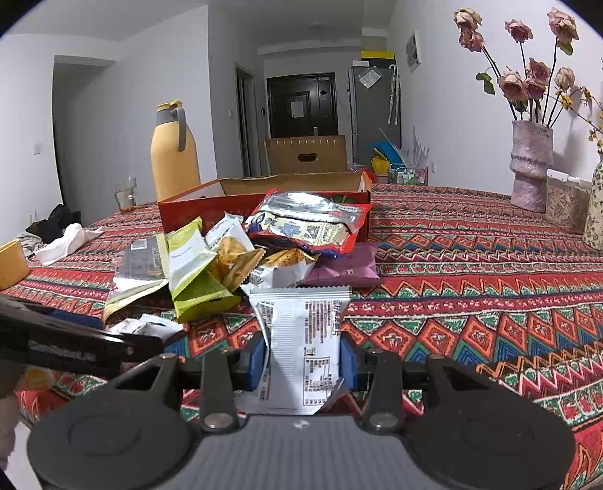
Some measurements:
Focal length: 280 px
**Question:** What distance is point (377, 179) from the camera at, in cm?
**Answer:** Around 210.3 cm.

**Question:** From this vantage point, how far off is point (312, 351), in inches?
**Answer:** Around 5.0 in.

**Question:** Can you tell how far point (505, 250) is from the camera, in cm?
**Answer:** Around 32.1 cm.

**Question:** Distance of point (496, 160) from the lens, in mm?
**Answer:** Around 888 mm.

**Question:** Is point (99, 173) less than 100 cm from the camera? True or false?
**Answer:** False.

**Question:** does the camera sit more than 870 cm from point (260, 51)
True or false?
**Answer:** False.

